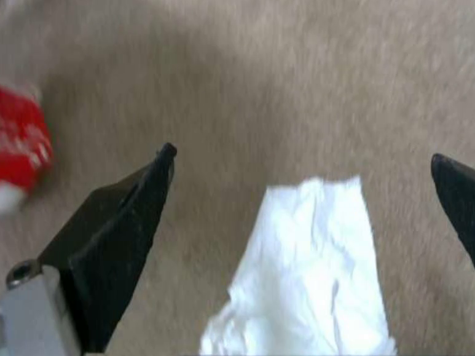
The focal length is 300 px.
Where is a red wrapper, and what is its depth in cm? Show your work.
Position in the image: (13, 145)
Edge pixels: (19, 89), (19, 206)
Size in pixels = 206 - 89 = 117 px
True size ≈ 8.4 cm
Depth = focal length * true size / size in pixels = 300 * 8.4 / 117 = 21.5 cm
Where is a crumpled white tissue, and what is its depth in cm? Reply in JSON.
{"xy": [305, 278], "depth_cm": 17.9}
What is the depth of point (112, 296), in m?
0.081
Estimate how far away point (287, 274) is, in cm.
18.0
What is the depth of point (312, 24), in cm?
28.1
